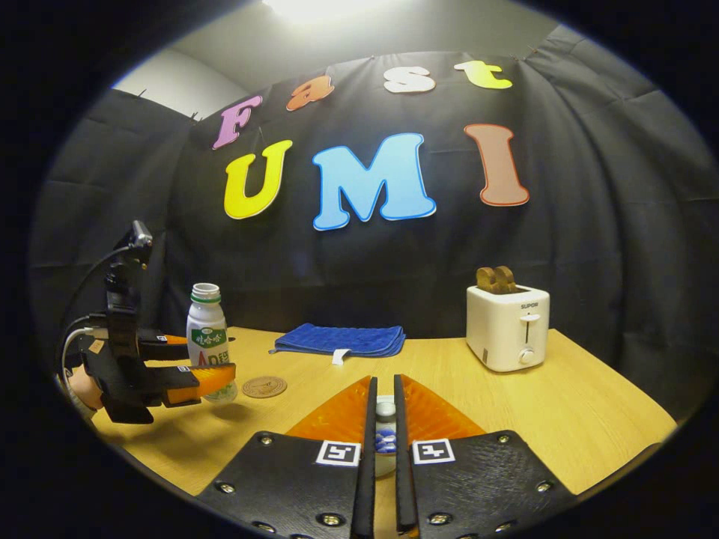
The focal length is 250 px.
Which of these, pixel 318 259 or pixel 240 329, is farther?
pixel 240 329

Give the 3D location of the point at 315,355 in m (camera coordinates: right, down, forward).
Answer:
(-0.115, 0.247, 0.565)

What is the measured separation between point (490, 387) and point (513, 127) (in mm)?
841

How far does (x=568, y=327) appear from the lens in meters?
0.46

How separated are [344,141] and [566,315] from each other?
0.93 m

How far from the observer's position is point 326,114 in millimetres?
742

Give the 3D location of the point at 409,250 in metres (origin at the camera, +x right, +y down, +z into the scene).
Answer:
(0.137, -0.060, 0.650)

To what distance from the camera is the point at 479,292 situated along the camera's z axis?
1.519ft

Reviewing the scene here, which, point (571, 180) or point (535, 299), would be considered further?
point (571, 180)

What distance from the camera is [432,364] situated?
464 mm

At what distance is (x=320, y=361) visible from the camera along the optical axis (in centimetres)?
52.8

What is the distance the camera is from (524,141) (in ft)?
1.71

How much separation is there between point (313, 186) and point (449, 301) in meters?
0.59

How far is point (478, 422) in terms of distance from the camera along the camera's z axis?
0.749 feet

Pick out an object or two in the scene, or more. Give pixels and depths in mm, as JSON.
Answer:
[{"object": "coaster", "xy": [264, 386], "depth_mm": 381}]

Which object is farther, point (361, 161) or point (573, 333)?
point (361, 161)

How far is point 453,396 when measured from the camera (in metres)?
0.31

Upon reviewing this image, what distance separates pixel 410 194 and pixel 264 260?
1.784ft
